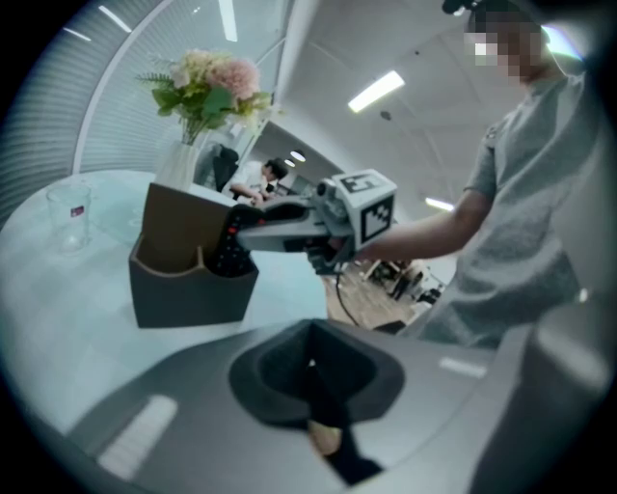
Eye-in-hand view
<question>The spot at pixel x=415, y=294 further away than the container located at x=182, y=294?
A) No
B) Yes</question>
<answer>B) Yes</answer>
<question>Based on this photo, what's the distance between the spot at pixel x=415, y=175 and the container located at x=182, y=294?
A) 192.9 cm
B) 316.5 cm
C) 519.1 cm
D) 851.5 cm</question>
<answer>C) 519.1 cm</answer>
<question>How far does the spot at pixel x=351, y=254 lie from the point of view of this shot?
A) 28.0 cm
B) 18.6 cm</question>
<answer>B) 18.6 cm</answer>
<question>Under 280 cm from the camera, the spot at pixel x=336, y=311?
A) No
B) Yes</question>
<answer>B) Yes</answer>
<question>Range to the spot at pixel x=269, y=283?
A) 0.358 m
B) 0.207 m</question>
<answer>A) 0.358 m</answer>
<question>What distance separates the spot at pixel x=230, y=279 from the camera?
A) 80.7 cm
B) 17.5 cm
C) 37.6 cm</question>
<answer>B) 17.5 cm</answer>
